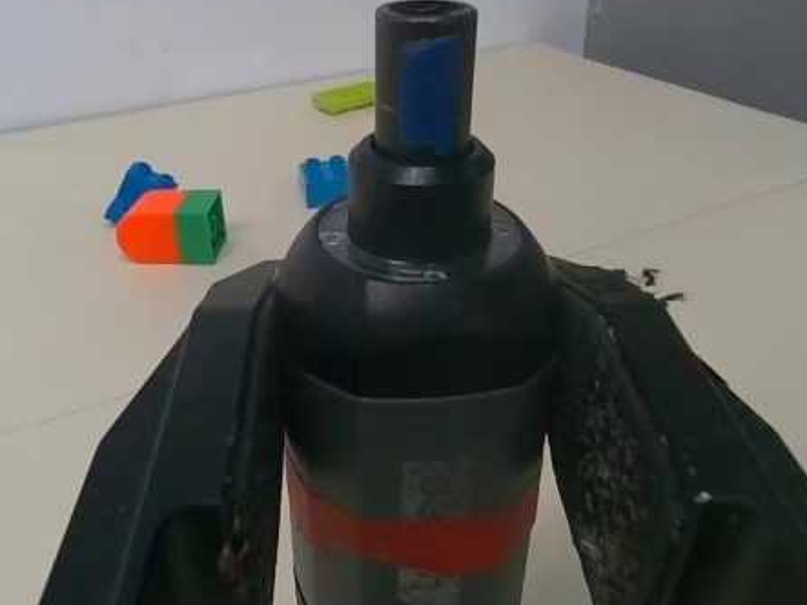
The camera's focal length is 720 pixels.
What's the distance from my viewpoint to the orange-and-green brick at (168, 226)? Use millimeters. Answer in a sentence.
Seen from the camera, the orange-and-green brick at (168, 226) lies at a depth of 369 mm.

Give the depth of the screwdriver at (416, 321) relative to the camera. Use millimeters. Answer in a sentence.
The estimated depth of the screwdriver at (416, 321) from the camera is 73 mm.

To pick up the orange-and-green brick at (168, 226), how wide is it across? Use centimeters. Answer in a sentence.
The estimated width of the orange-and-green brick at (168, 226) is 5.5 cm.

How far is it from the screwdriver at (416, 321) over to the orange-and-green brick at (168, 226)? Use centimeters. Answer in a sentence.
Between the screwdriver at (416, 321) and the orange-and-green brick at (168, 226), the distance is 31.3 cm.

